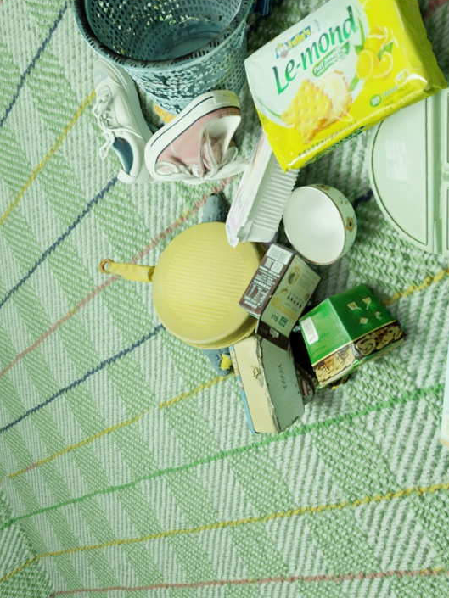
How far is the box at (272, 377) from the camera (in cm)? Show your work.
Opposite edges: (255, 333), (283, 430)
Physical span ≈ 15.9 cm
Span in the image = √((283 − 255)² + (430 − 333)²) = 101 px
Focal length ≈ 780 px
Depth = focal length × physical span ÷ span in the image = 780 × 15.9 ÷ 101 = 122.8 cm
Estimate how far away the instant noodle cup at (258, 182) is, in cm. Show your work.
Opposite edges: (268, 139), (228, 242)
Physical span ≈ 15.4 cm
Span in the image = √((268 − 228)² + (242 − 139)²) = 110 px
Depth = focal length × physical span ÷ span in the image = 780 × 15.4 ÷ 110 = 109.2 cm
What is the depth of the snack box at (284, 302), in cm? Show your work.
Opposite edges: (297, 253), (259, 331)
Physical span ≈ 12.3 cm
Span in the image = √((297 − 259)² + (331 − 253)²) = 87 px
Depth = focal length × physical span ÷ span in the image = 780 × 12.3 ÷ 87 = 110.3 cm
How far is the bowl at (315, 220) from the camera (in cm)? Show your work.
Opposite edges: (319, 184), (319, 266)
Physical span ≈ 11.4 cm
Span in the image = 266 − 184 = 82 px
Depth = focal length × physical span ÷ span in the image = 780 × 11.4 ÷ 82 = 108.4 cm
